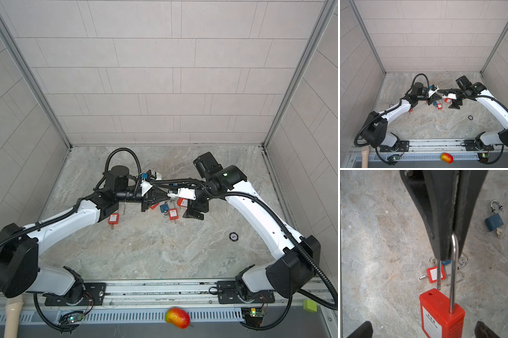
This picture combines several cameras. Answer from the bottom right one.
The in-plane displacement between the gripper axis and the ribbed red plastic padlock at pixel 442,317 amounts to 2 cm right and 2 cm up.
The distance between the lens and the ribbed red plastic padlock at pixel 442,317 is 8 cm.
